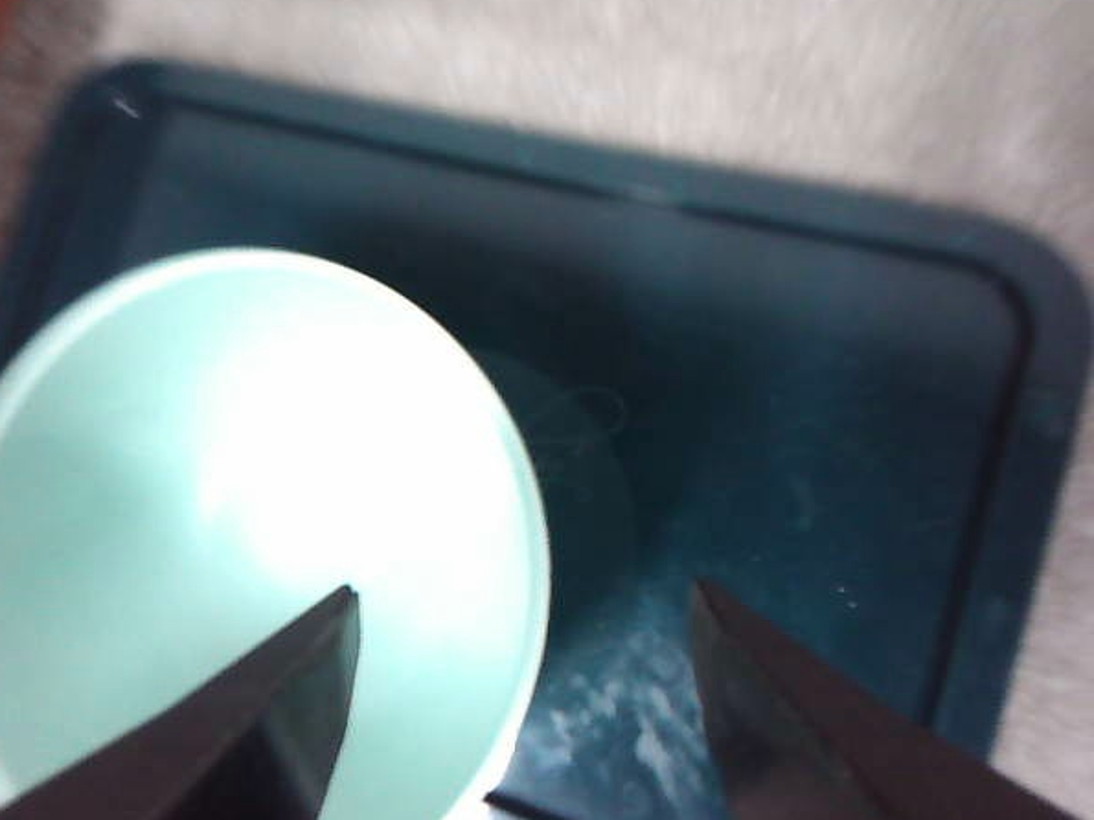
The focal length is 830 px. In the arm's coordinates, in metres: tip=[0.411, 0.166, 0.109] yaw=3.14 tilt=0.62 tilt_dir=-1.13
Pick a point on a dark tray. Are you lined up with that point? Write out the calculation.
Dark tray: pixel (797, 394)
Going straight down, the gripper lands at: (554, 605)
Error right in the image: about 0.042 m
Error up in the image: about 0.044 m
Image right, in the arm's axes = (cos(yaw), sin(yaw)) = (cos(3.14), sin(3.14)) = (-1.000, 0.002)
Image up, in the arm's axes = (-sin(yaw), cos(yaw)) = (-0.002, -1.000)
Move = error right * image right + error up * image up = 0.042 * (-1.000, 0.002) + 0.044 * (-0.002, -1.000) = (-0.042, -0.044) m
Target = tip + move = (0.411, 0.166) + (-0.042, -0.044) = (0.369, 0.122) m
Distance to move = sqrt((-0.042)^2 + (-0.044)^2) = 0.061 m
Lined up (within 0.02 m)? 0.061 >= 0.02, so no
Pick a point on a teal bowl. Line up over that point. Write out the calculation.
Teal bowl: pixel (241, 432)
Going straight down, the gripper lands at: (554, 605)
Error right in the image: about -0.088 m
Error up in the image: about 0.038 m
Image right, in the arm's axes = (cos(yaw), sin(yaw)) = (cos(3.14), sin(3.14)) = (-1.000, 0.002)
Image up, in the arm's axes = (-sin(yaw), cos(yaw)) = (-0.002, -1.000)
Move = error right * image right + error up * image up = -0.088 * (-1.000, 0.002) + 0.038 * (-0.002, -1.000) = (0.088, -0.038) m
Target = tip + move = (0.411, 0.166) + (0.088, -0.038) = (0.499, 0.128) m
Distance to move = sqrt(0.088^2 + (-0.038)^2) = 0.096 m
Lined up before the move (within 0.02 m)? 0.096 >= 0.02, so no
